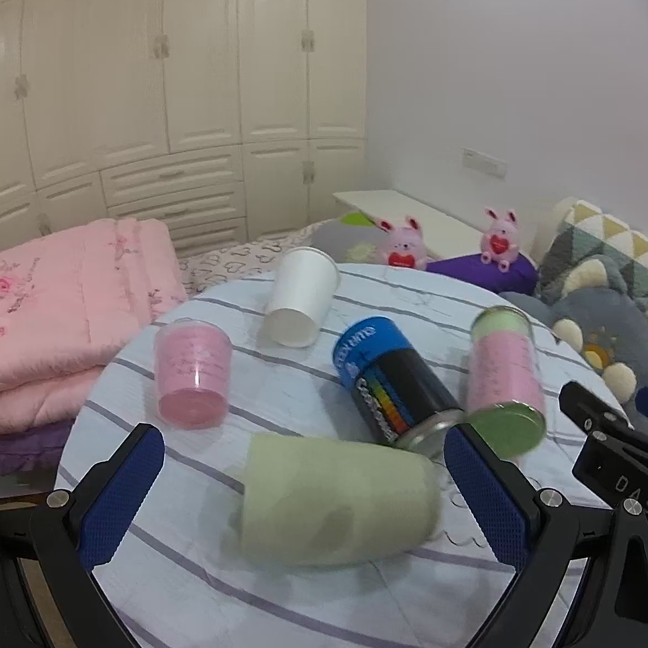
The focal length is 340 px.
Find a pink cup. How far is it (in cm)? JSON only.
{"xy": [194, 373], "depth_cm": 23.6}
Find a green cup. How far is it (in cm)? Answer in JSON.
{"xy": [337, 503], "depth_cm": 14.6}
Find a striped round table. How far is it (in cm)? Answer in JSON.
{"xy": [210, 615], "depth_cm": 13.9}
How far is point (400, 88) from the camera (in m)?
1.418
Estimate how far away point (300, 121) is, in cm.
167.0
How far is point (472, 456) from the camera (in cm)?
8.7
